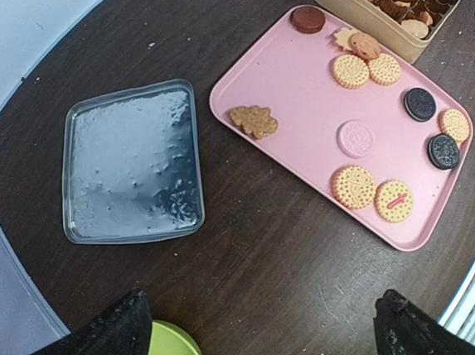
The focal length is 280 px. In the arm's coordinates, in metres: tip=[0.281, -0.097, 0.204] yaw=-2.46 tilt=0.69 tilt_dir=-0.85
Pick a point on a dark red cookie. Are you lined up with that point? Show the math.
Dark red cookie: pixel (308, 19)
Going straight down, the gripper lands at: (268, 264)
Gap right in the picture ≈ 0.055 m
Gap up in the picture ≈ 0.306 m
Picture right, in the arm's axes = (cos(yaw), sin(yaw)) = (cos(-2.46), sin(-2.46)) = (-0.777, -0.630)
Picture up, in the arm's axes = (-sin(yaw), cos(yaw)) = (0.630, -0.777)
Move = gap right × picture right + gap up × picture up = 0.055 × (-0.777, -0.630) + 0.306 × (0.630, -0.777) = (0.150, -0.272) m
Target = tip + move = (0.281, -0.097) + (0.150, -0.272) = (0.431, -0.369) m
Length of the move = √(0.150² + (-0.272)²) = 0.311 m
Lined up (within 0.02 m)? 0.311 ≥ 0.02, so no
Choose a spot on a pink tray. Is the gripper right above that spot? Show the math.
Pink tray: pixel (283, 75)
Going straight down, the gripper lands at: (268, 264)
Gap right in the picture ≈ 0.018 m
Gap up in the picture ≈ 0.221 m
Picture right, in the arm's axes = (cos(yaw), sin(yaw)) = (cos(-2.46), sin(-2.46)) = (-0.777, -0.630)
Picture up, in the arm's axes = (-sin(yaw), cos(yaw)) = (0.630, -0.777)
Move = gap right × picture right + gap up × picture up = 0.018 × (-0.777, -0.630) + 0.221 × (0.630, -0.777) = (0.125, -0.183) m
Target = tip + move = (0.281, -0.097) + (0.125, -0.183) = (0.406, -0.280) m
Length of the move = √(0.125² + (-0.183)²) = 0.222 m
Lined up (within 0.02 m)? 0.222 ≥ 0.02, so no
